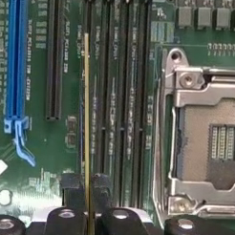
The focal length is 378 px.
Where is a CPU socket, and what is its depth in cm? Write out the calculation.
Pixel: (227, 132)
Endpoints: (221, 217), (226, 68)
Size in the image = √((226 - 221)² + (217 - 68)²) = 149 px
True size ≈ 8.3 cm
Distance = focal length × true size / size in the image = 378 × 8.3 / 149 = 21.1 cm
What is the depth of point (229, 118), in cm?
20.8
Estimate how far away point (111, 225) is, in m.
0.104
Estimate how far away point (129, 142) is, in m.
0.209
